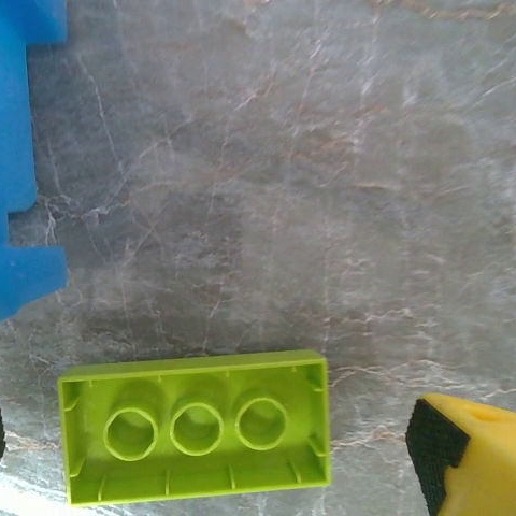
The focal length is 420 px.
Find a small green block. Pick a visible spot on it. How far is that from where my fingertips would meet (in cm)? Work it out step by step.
Where the fingertips would meet: pixel (206, 412), depth ~ 9.3 cm
Small green block: pixel (237, 424), depth ~ 10.2 cm
Ahead = object depth - fingertip depth = 10.2 - 9.3 = 0.9 cm
Right of the fingertips ~ 0.8 cm
Down from the fingertips ~ 0.6 cm
Total distance = sqrt(ahead**2 + right**2 + down**2) = sqrt(0.9**2 + 0.8**2 + 0.6**2) = 1.3 cm
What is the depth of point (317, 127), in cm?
11.2
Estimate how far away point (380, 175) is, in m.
0.113
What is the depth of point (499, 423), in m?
0.075
